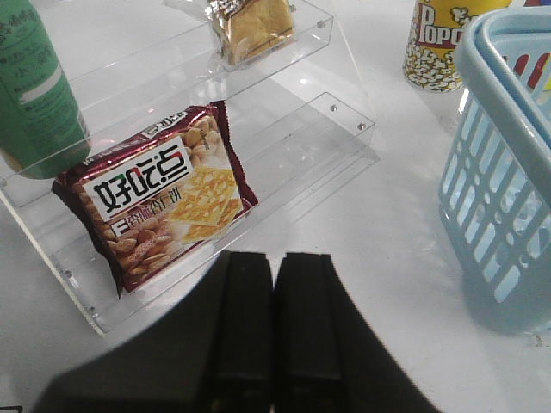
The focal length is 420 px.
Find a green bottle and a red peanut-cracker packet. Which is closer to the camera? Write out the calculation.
Green bottle: at (43, 129), depth ≈ 29.8 cm
Red peanut-cracker packet: at (165, 191), depth ≈ 33.7 cm
Compare the depths: 29.8 < 33.7
Answer: green bottle
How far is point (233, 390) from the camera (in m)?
0.071
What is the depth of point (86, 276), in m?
0.387
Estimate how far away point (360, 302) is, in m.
0.373
